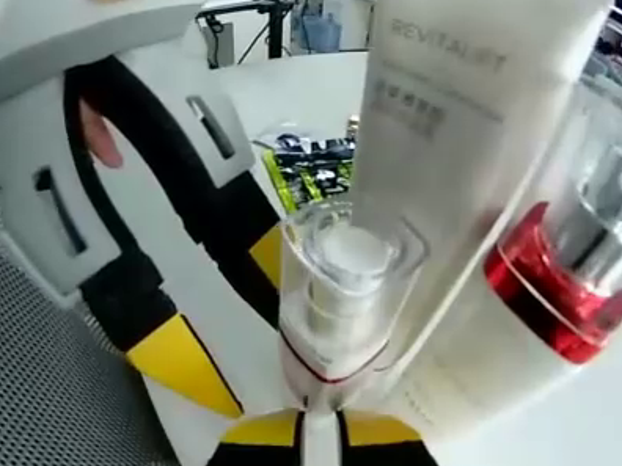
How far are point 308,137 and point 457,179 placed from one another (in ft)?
0.954

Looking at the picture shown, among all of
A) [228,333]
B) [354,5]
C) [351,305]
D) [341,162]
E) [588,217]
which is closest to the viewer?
[588,217]

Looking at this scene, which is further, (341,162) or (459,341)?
(341,162)

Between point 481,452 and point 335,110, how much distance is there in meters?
0.390

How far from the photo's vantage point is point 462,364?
8.0cm

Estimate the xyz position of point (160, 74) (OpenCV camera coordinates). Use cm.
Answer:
(-4.9, -5.3, 9.1)

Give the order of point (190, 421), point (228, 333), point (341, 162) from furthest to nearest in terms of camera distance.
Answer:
1. point (341, 162)
2. point (228, 333)
3. point (190, 421)

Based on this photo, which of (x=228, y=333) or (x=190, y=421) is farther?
(x=228, y=333)

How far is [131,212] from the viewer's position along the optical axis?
0.823 feet

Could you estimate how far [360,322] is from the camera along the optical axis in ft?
0.248

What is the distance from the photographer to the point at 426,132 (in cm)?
7.3

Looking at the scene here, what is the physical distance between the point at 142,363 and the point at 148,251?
0.160m

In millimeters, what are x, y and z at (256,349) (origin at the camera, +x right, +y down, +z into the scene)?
(-31, 64, 174)

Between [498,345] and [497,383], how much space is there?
14 mm

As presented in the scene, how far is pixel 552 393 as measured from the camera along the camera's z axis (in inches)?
5.94

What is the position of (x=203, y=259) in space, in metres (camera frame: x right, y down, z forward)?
(-0.074, 0.017, 0.219)

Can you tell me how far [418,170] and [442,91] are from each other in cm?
2.1

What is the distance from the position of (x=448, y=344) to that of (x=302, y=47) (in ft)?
11.593

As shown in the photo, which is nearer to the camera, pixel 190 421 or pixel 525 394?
pixel 525 394

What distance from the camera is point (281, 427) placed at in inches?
3.41

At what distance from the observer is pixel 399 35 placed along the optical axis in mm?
69

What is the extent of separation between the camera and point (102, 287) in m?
0.077

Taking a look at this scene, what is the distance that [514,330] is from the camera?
0.061 metres
